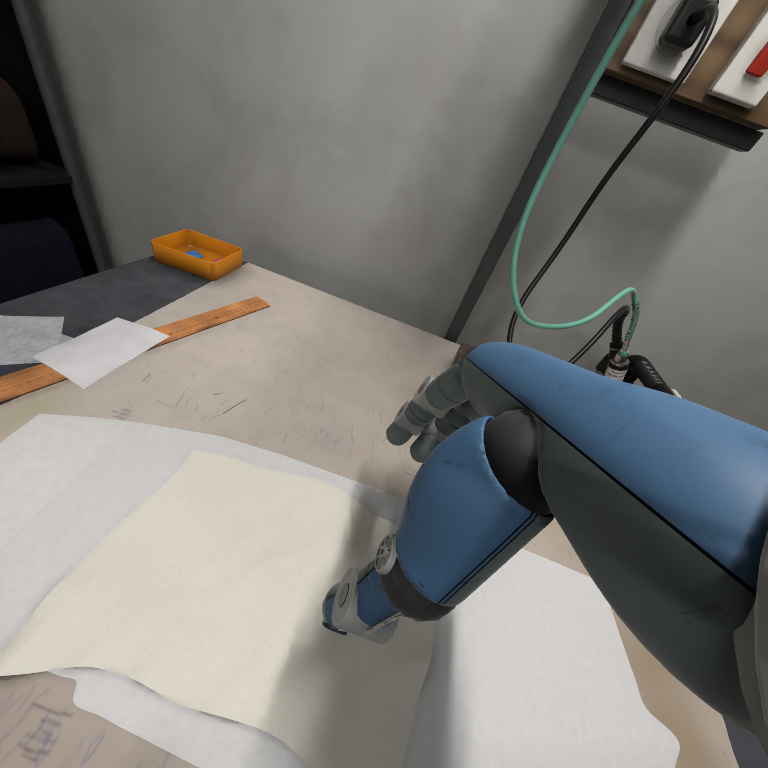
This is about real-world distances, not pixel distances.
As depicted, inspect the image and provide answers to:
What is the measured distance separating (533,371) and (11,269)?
1174 mm

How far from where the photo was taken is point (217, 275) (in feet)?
2.015

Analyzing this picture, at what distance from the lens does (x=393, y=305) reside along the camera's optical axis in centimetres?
79.7

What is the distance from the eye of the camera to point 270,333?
546 millimetres

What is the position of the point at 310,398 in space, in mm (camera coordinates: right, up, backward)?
(-109, -22, -458)

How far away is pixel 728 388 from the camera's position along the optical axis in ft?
2.347

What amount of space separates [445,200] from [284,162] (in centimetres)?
35.7

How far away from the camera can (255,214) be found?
746 millimetres

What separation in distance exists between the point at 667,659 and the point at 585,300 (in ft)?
2.502

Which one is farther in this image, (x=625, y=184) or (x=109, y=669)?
(x=625, y=184)

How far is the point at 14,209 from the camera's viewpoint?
79.2 centimetres

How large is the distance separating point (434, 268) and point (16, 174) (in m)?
0.945

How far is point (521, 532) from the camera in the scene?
10.7 cm

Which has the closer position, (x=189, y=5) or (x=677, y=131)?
(x=677, y=131)

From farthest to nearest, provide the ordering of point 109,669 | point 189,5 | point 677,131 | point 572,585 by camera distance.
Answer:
point 189,5
point 677,131
point 572,585
point 109,669

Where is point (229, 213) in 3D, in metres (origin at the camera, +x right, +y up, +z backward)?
(-0.381, 0.420, -0.760)

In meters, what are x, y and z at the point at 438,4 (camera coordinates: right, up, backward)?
(0.086, 0.595, -0.484)

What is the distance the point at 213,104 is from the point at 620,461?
913 millimetres

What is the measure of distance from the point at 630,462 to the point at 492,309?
2.385ft

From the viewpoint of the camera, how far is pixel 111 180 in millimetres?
785

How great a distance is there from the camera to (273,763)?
205 mm

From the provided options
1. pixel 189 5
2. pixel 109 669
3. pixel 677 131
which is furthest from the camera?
pixel 189 5

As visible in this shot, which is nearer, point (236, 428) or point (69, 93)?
point (236, 428)
